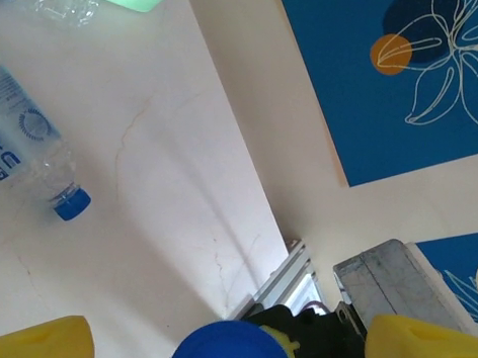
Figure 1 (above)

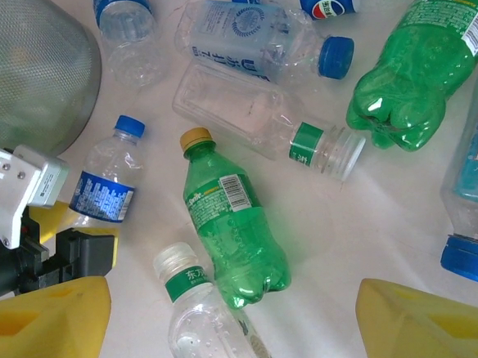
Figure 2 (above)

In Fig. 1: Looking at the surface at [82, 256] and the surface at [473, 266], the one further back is the surface at [473, 266].
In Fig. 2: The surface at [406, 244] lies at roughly 25 centimetres from the camera.
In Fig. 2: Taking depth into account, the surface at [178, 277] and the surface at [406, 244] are 19 centimetres apart.
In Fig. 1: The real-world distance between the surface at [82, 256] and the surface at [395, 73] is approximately 53 centimetres.
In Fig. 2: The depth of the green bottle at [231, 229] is 25 centimetres.
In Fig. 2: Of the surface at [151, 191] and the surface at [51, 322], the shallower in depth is the surface at [51, 322].
